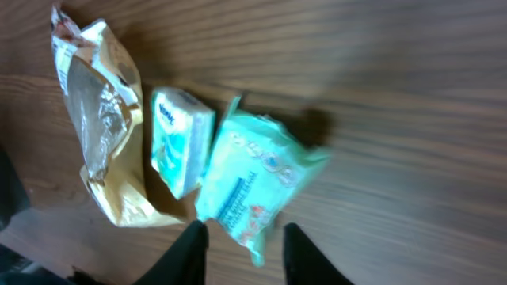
<question>How far from the tips of my gripper is the green packet seen at (263, 167)? (in inches) Round it.</question>
<answer>3 inches</answer>
